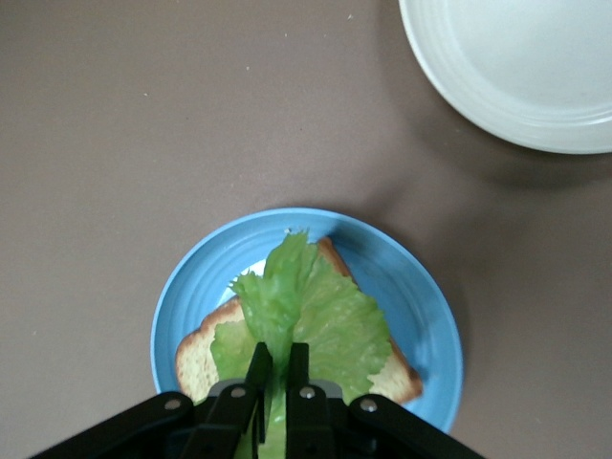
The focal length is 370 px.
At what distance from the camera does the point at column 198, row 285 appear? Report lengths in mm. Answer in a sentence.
From the viewpoint of this photo, the point at column 198, row 285 is 250mm away.
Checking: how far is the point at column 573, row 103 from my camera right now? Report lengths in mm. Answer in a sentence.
The picture puts the point at column 573, row 103 at a depth of 212mm.
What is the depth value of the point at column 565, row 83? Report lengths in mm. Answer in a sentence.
Seen from the camera, the point at column 565, row 83 lies at a depth of 212mm.
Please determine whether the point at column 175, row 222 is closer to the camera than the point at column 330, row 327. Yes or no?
no
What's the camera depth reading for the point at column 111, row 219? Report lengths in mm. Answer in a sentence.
The distance from the camera to the point at column 111, row 219 is 275mm.
